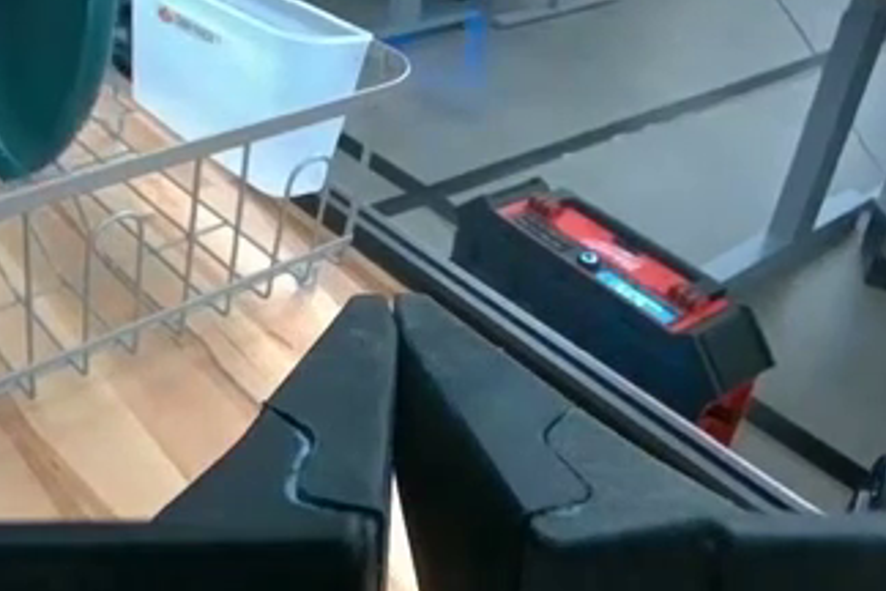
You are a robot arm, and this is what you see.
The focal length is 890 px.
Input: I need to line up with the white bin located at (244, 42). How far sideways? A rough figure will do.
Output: Left: 0.06 meters.
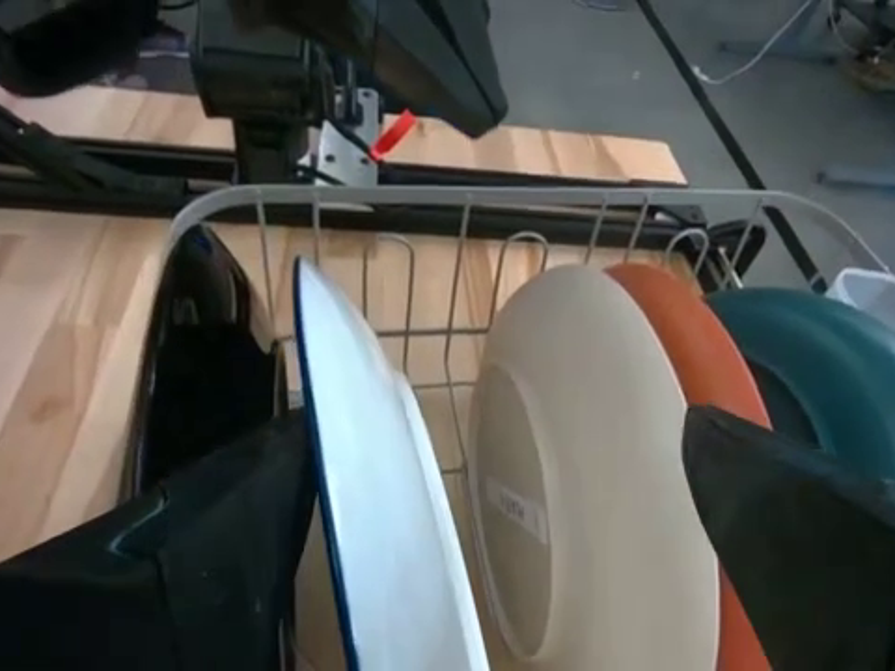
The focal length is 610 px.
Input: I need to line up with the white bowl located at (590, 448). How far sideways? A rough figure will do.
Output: Right: 0.03 meters.
